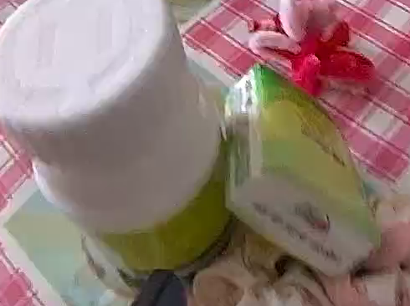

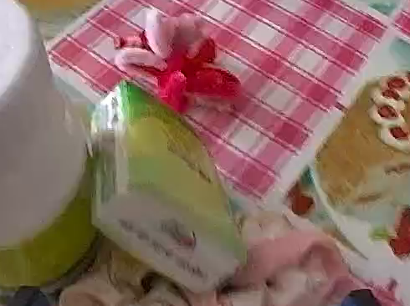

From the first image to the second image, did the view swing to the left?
no
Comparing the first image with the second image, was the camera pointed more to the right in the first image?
no
